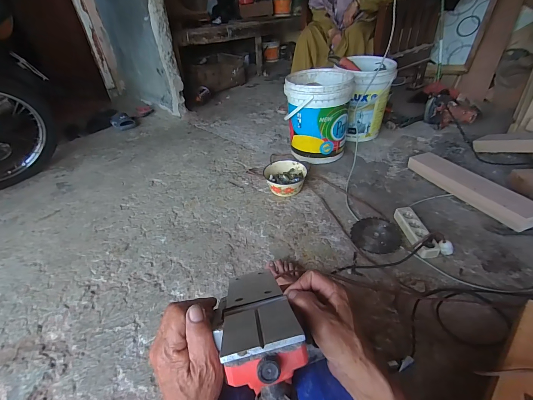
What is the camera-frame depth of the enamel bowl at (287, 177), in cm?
124.4
